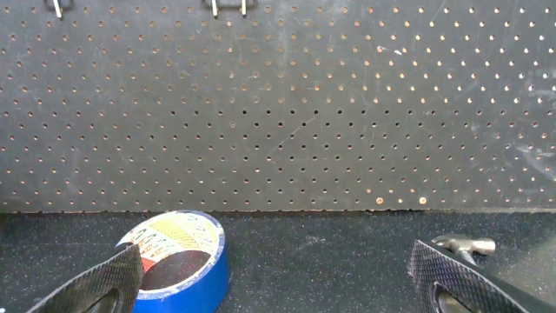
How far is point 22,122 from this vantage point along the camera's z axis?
31.2cm

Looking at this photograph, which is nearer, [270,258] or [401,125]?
[270,258]

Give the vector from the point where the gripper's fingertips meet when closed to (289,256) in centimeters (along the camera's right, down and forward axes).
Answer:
(1.3, 6.6, 18.2)

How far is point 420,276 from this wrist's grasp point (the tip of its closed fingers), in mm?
48

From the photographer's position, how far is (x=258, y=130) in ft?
1.02

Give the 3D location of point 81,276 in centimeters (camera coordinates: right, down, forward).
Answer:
(-4.9, 2.9, 7.0)

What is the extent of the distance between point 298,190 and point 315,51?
0.15 m

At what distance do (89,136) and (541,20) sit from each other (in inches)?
18.92

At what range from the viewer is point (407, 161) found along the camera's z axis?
0.32 m

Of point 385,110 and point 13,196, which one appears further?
point 13,196

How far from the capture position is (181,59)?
0.29 metres

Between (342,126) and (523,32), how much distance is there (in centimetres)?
19.6

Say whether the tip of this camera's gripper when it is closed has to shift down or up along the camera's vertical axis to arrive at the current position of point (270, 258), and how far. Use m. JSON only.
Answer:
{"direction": "down", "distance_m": 0.067}

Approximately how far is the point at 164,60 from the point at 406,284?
317 millimetres

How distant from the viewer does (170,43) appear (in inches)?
11.28

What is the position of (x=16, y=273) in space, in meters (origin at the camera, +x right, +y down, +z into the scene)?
(-0.245, 0.107, 0.266)

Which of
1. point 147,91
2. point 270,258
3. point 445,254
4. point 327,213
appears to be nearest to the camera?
point 445,254

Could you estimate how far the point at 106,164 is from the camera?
0.33m

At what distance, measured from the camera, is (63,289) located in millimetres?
65

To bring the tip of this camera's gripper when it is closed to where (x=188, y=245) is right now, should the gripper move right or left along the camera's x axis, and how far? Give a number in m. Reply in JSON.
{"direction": "left", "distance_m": 0.085}

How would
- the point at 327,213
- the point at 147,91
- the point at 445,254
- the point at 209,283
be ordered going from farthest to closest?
the point at 327,213 > the point at 147,91 > the point at 209,283 > the point at 445,254

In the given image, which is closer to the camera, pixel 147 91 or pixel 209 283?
pixel 209 283

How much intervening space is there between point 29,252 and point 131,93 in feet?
0.63

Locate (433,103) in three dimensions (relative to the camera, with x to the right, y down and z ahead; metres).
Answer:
(0.165, -0.059, 0.299)

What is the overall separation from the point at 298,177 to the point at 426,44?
7.45 inches

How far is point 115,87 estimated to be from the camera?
30.0 centimetres

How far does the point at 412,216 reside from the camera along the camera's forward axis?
33.0 cm
